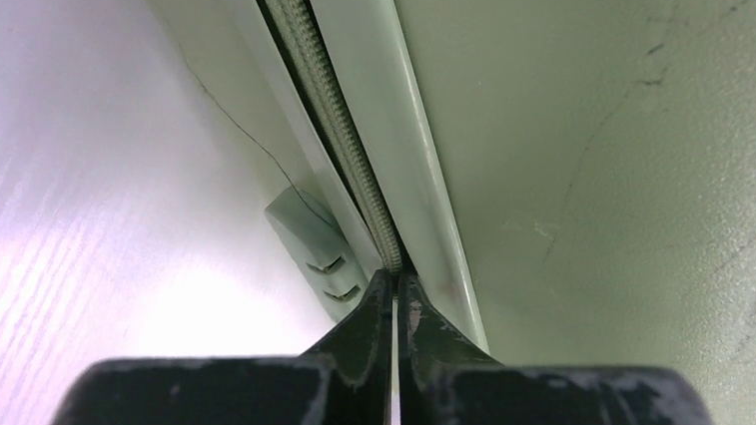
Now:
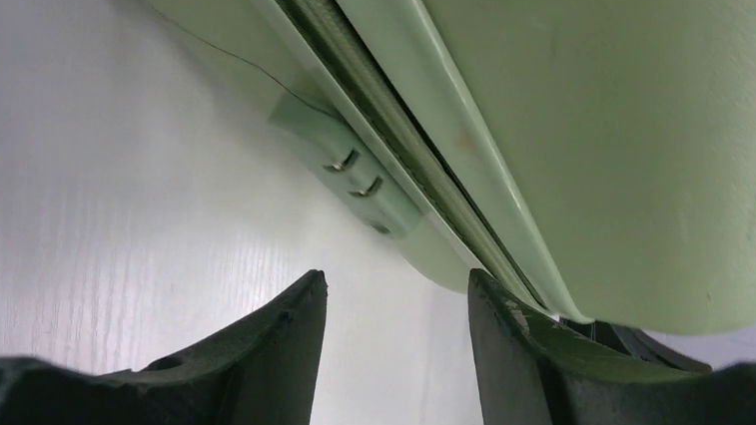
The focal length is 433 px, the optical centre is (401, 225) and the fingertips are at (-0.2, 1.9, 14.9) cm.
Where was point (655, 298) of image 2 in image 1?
out of view
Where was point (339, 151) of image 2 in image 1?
[326, 256]
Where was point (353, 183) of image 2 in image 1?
[331, 286]
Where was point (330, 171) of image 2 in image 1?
[312, 269]
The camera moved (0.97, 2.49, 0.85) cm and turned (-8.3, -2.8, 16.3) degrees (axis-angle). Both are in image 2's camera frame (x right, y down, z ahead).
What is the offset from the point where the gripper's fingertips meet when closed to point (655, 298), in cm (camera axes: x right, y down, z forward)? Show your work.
In image 1: out of view, so can't triangulate
Depth: about 16.0 cm
Right of the camera = (x - centre x) * depth / focal length = (655 - 401) * 16.0 / 433 = 9.4 cm
Down from the camera = (y - centre y) * depth / focal length = (298 - 225) * 16.0 / 433 = 2.7 cm
From the fingertips = (right, down, depth) - fingertips = (9.4, 2.7, 16.0) - (-0.2, 1.9, 14.9) = (9.6, 0.8, 1.1) cm
Would the fingertips close on that exact spot? no
